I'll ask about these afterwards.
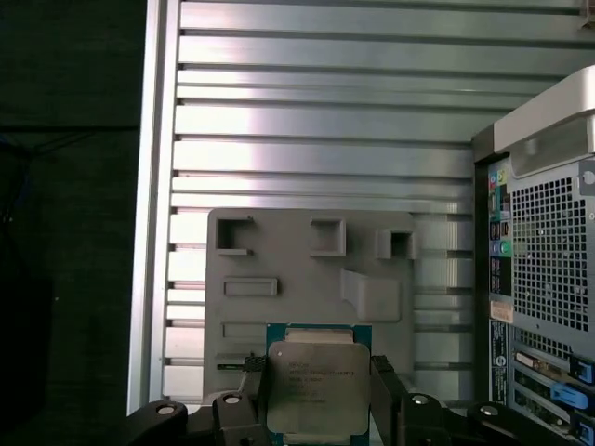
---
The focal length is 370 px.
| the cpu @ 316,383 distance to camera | 15.1 centimeters |
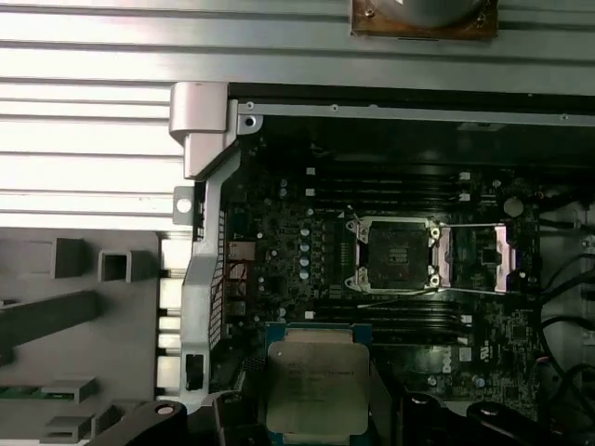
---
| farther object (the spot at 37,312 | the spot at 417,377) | the spot at 417,377 |
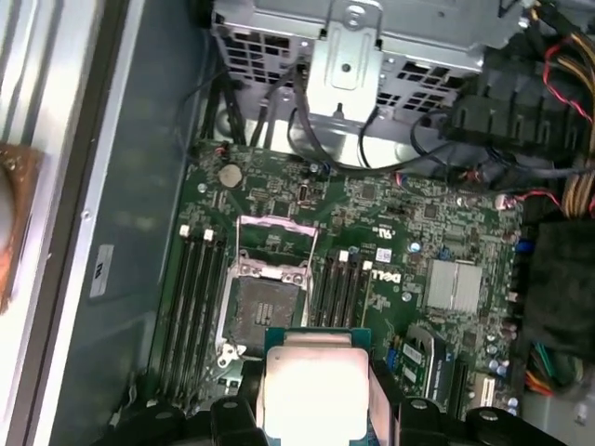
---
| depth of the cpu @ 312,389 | 14.8 centimeters |
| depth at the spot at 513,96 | 26.1 centimeters |
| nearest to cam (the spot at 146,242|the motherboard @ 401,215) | the spot at 146,242 |
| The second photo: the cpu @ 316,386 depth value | 15.1 centimeters |
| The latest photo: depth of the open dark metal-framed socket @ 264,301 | 31.9 centimeters |
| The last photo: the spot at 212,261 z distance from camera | 32.0 centimeters |
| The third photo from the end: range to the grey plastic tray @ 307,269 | 38.7 centimeters |
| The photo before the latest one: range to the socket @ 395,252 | 35.9 centimeters |
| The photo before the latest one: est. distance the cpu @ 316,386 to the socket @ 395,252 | 23.0 centimeters |
